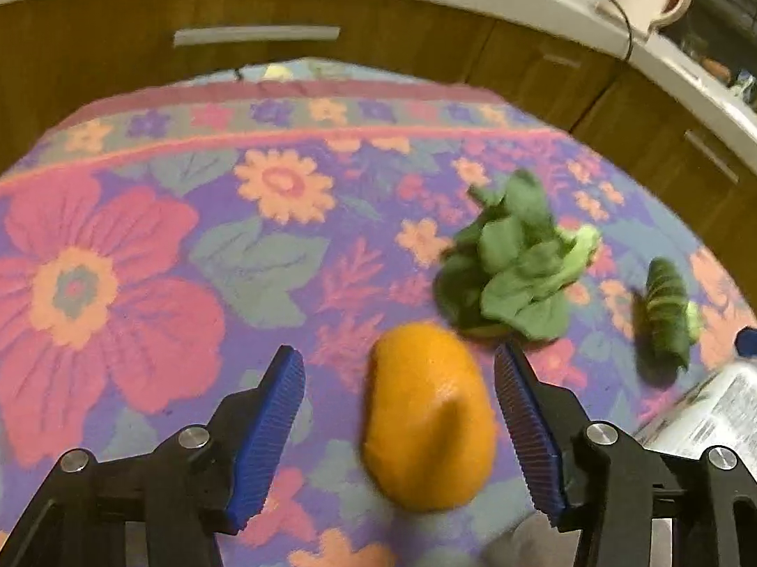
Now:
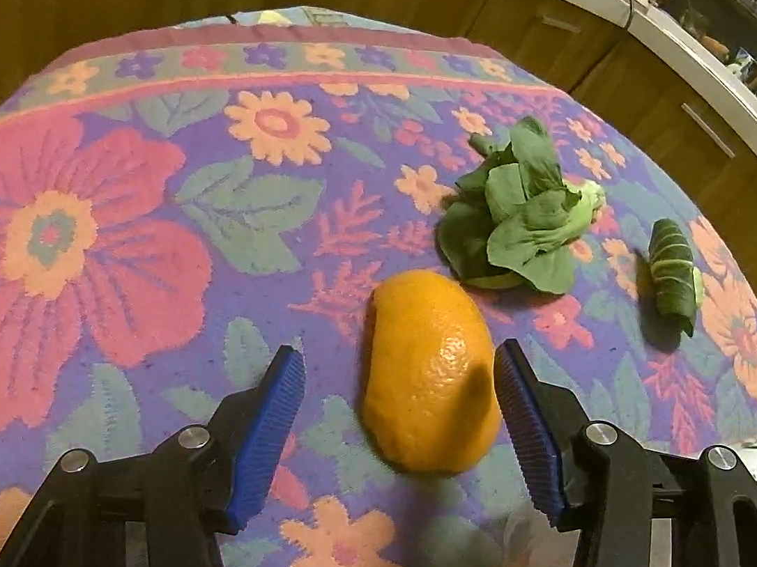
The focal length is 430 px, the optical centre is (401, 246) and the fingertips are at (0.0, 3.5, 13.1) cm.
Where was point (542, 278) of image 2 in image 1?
[537, 324]
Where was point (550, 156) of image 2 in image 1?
[542, 208]
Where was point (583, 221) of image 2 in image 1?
[578, 266]
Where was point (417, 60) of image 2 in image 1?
[417, 111]
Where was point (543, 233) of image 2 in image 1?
[537, 281]
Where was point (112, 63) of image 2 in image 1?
[125, 120]
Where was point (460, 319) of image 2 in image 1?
[455, 367]
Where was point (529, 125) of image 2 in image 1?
[522, 178]
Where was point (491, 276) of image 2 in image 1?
[487, 325]
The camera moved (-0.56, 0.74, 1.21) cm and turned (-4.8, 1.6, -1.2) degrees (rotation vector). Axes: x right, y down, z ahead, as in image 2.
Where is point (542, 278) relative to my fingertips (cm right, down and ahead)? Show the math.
Same point in image 1: (537, 324)
Lens distortion: small
With the camera's turn undone = (537, 324) rotated by (4.8, -1.6, 1.2) degrees = (521, 289)
Parallax in x = 521 - 542 = -21 px
Pixels from centre = 521 - 401 = 120 px
Depth = (focal length * move right - pixels from centre * move ahead) / parallax = (430 * (-0.56) - 120 * 1.21) / (-21) = (-240.8 - 145.2) / (-21) = -386 / (-21) = 18.4 cm
Right of the camera: about 6.3 cm
Down from the camera: about 1.4 cm
From the fingertips = (right, down, depth) - fingertips = (6.3, 1.4, 18.4) - (0.0, 3.5, 13.1) = (6.3, -2.1, 5.3) cm
Between the fingers? no
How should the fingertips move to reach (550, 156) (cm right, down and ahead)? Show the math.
Same point in image 1: (542, 208)
Lens distortion: too large to triangulate
Depth: about 17.7 cm
Right of the camera: about 6.5 cm
Down from the camera: about -3.9 cm
From the fingertips = (right, down, depth) - fingertips = (6.5, -3.9, 17.7) - (0.0, 3.5, 13.1) = (6.5, -7.4, 4.6) cm
Between the fingers? no
